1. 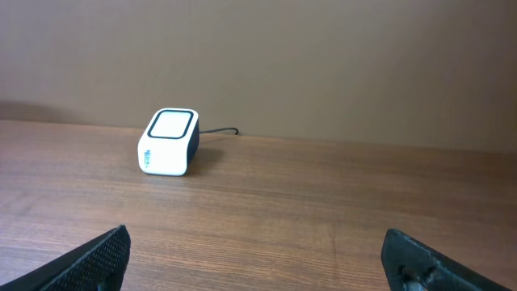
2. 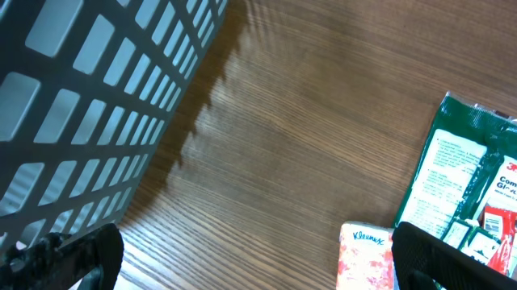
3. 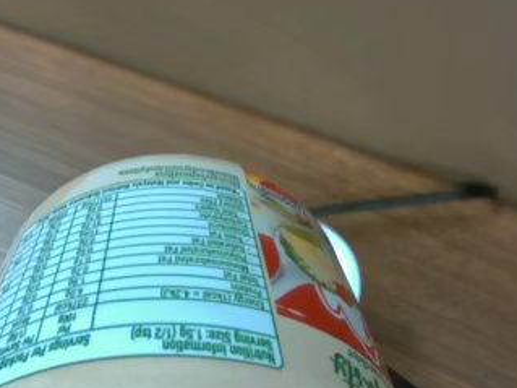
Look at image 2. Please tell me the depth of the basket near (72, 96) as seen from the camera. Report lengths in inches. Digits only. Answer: 5.3
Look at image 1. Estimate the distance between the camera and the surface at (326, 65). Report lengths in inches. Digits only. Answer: 21.8
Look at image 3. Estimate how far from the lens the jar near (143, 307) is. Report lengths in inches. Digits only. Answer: 2.6
